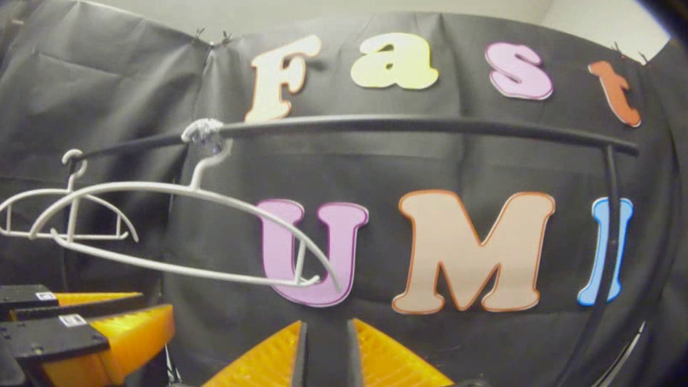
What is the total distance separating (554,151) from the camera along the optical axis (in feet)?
1.700

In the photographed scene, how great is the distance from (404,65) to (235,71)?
2.036 feet

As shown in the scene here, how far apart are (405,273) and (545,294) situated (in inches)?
14.08

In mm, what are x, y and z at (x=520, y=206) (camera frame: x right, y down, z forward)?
(383, 24, 499)

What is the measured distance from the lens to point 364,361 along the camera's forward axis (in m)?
0.093

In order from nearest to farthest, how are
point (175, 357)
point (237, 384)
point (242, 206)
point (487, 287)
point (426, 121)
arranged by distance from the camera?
point (237, 384), point (426, 121), point (242, 206), point (487, 287), point (175, 357)

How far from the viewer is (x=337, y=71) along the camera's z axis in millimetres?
749

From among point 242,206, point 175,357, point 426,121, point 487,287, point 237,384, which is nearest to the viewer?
point 237,384

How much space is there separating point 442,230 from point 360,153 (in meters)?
0.275

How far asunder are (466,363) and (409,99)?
2.497 feet

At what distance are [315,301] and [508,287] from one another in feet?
1.463

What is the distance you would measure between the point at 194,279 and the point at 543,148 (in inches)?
40.18

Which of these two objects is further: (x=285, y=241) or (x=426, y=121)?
(x=285, y=241)

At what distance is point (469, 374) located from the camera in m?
0.472

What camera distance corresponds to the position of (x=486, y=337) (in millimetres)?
481

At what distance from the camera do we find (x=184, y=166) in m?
0.724

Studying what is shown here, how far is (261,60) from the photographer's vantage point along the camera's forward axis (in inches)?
33.75

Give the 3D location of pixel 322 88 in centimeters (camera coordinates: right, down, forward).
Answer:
(-5.7, -35.2, 74.2)

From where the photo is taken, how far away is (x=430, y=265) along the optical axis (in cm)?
52.9

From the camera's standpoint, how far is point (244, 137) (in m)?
0.279

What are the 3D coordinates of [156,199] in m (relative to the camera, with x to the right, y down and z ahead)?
(-0.536, 0.011, 0.645)

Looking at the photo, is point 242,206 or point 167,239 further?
point 167,239

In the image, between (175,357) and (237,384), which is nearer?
(237,384)
